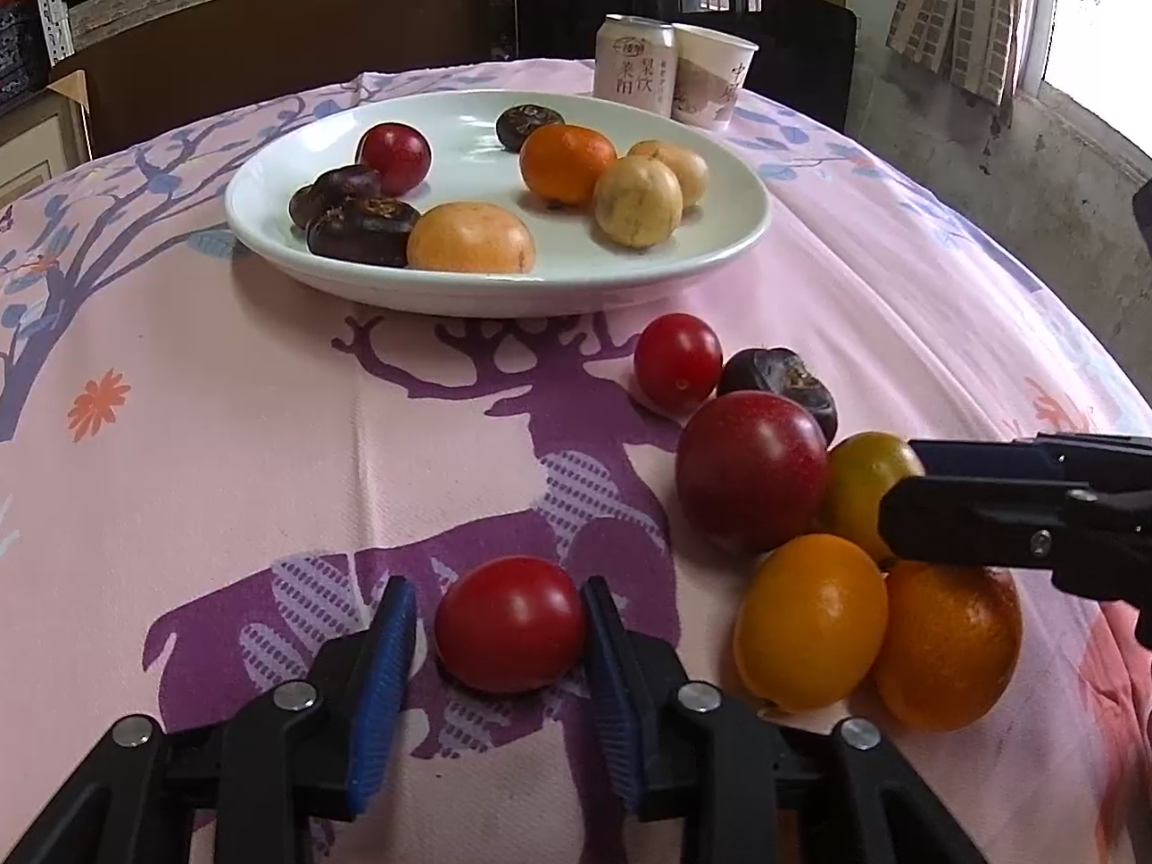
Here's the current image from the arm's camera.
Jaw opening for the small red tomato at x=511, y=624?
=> 0.031m
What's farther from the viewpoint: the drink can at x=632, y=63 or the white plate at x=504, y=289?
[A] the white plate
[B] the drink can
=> B
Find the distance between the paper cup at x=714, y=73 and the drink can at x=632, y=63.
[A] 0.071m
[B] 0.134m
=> A
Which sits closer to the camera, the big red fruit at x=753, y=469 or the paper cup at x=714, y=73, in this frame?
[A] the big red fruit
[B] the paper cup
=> A
